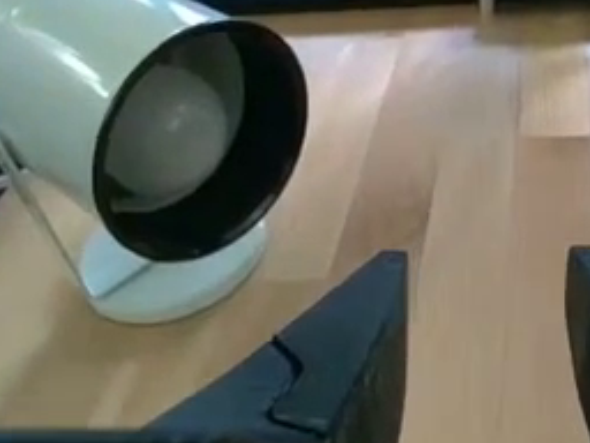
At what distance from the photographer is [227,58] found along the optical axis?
35.7 cm

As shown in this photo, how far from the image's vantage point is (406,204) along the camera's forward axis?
1.428 ft

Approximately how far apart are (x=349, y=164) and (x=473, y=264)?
0.120m

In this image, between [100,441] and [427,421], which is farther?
[427,421]

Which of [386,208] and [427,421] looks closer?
[427,421]

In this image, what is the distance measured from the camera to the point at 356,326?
0.263ft

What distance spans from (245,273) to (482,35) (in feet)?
0.932

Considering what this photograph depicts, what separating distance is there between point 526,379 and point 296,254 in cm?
14.8

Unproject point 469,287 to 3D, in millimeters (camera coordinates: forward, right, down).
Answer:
(377, 89, 34)

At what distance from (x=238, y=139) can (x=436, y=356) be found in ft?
0.462

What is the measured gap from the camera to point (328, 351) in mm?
74

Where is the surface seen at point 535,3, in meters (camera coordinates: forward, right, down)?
(0.581, 0.198, -0.179)

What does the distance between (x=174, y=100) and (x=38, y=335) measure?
0.160m

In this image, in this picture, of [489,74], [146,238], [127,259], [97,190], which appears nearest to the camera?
[97,190]

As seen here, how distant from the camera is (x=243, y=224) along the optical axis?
360 mm

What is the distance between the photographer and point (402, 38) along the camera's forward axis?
584 mm

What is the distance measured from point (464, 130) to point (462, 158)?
29 millimetres

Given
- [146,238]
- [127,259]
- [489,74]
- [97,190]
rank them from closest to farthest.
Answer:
[97,190] < [146,238] < [127,259] < [489,74]

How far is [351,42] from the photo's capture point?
0.593 metres

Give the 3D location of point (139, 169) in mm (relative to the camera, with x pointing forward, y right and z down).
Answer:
(348, -67, -24)

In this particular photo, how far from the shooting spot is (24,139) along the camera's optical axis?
331 millimetres

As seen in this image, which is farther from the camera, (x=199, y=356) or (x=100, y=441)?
(x=199, y=356)

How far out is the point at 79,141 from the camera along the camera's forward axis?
0.294 m
